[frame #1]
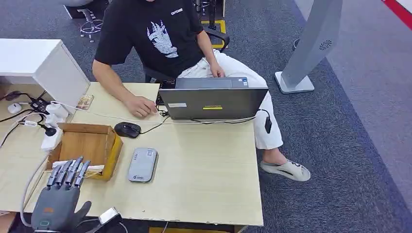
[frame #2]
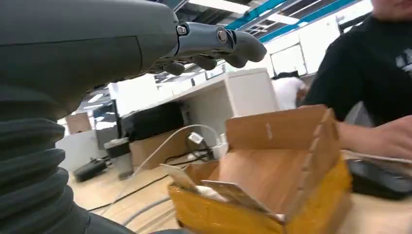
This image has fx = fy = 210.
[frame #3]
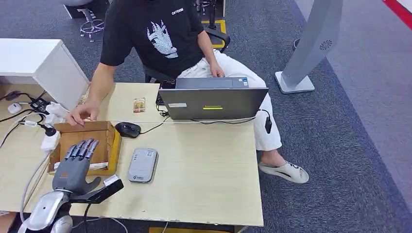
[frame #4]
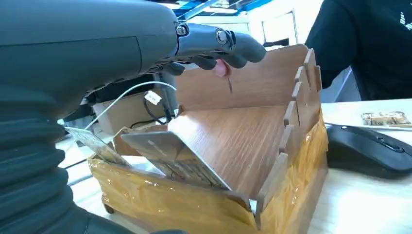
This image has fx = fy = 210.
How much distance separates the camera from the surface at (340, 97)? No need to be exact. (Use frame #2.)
59 cm

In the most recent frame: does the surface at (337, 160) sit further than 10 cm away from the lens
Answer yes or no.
yes

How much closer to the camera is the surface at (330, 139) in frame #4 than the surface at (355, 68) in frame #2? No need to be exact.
32 cm

